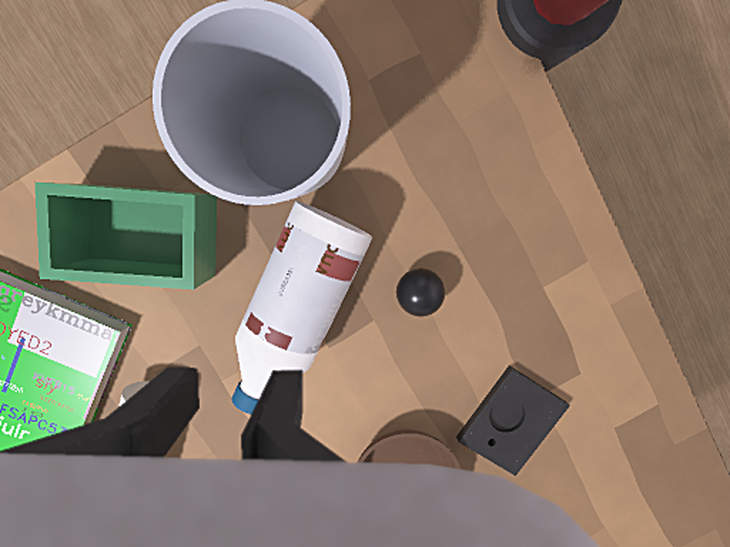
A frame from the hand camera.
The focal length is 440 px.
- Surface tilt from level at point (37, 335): 0°
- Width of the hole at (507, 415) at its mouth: 3.2 cm
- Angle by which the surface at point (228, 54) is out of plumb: 2°
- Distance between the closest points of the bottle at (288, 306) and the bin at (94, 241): 3.9 cm
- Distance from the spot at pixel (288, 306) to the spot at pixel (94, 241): 18.0 cm
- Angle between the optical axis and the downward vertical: 11°
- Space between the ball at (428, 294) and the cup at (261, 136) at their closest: 9.6 cm
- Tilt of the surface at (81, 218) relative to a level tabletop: 90°
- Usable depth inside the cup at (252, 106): 13.8 cm
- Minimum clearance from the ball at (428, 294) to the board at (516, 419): 9.2 cm
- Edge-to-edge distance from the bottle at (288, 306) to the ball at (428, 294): 3.7 cm
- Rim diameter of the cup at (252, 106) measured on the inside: 8.7 cm
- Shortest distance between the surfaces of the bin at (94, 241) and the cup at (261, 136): 2.9 cm
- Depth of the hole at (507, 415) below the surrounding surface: 0.5 cm
